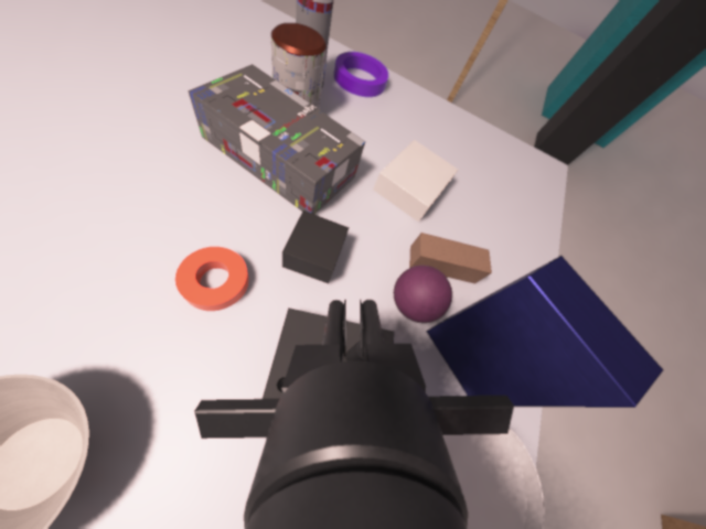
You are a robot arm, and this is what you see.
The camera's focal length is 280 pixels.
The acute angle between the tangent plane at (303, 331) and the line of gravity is 90 degrees.
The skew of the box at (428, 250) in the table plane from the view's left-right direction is 8 degrees.
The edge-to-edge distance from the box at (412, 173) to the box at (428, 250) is 1.8 inches.
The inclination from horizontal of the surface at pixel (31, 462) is 0 degrees.
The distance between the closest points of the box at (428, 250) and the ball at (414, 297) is 0.6 inches.
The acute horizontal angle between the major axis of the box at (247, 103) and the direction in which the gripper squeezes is 36 degrees.
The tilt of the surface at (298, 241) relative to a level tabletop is 0 degrees.
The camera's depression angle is 60 degrees.
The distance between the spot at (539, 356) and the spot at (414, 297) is 4.6 inches.
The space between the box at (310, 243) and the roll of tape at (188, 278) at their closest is 1.5 inches.
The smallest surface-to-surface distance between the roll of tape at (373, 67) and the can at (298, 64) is 3.4 inches.
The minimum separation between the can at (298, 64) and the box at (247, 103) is 0.3 inches.
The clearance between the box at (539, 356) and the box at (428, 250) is 2.1 inches.
